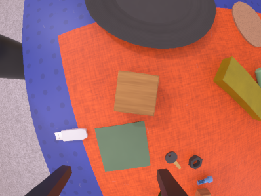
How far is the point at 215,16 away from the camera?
18.7 centimetres

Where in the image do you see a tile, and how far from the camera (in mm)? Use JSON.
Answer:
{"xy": [123, 146], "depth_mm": 191}

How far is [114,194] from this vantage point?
0.197m

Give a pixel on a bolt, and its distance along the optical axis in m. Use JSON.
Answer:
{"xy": [205, 179], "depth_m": 0.190}

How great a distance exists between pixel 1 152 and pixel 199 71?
1.964 metres

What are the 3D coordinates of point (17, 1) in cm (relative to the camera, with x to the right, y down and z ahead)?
(-128.1, -116.1, 102.4)

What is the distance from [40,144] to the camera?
19.3 cm

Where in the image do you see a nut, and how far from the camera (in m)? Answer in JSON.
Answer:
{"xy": [197, 163], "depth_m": 0.193}

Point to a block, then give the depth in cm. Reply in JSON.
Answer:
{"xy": [136, 93], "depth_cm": 14.7}

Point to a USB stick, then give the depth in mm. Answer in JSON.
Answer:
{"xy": [71, 134], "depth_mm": 184}

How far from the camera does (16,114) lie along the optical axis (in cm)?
108.2

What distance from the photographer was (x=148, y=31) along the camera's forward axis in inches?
6.94

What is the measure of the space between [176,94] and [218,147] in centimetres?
11.8

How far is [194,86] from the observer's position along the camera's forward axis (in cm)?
19.1

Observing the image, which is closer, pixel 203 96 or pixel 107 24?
pixel 107 24

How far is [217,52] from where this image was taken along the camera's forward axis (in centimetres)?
18.9

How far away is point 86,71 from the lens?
0.188 metres

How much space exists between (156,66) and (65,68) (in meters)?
0.127

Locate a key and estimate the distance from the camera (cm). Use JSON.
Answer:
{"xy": [172, 158], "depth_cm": 19.2}

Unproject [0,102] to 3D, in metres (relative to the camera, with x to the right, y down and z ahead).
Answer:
(-1.375, 0.018, 1.073)

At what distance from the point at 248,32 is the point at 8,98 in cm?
170.2
